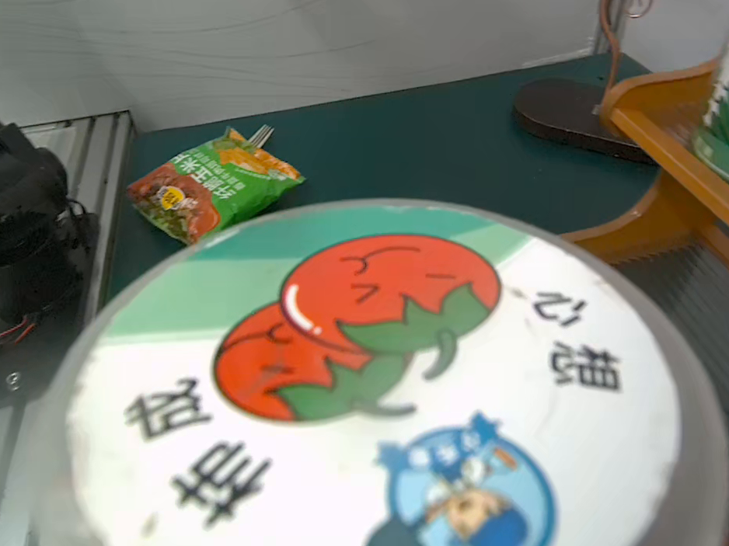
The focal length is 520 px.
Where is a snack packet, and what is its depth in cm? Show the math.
Position in the image: (223, 181)
Edges: (147, 219), (273, 156)
Size in pixels = sqrt((273 - 147)^2 + (219 - 156)^2) = 141 px
Actual size: about 14.6 cm
Depth = focal length * actual size / size in pixels = 520 * 14.6 / 141 = 53.8 cm
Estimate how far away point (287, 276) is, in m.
0.08
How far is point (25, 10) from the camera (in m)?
0.60
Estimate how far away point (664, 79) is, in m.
0.38
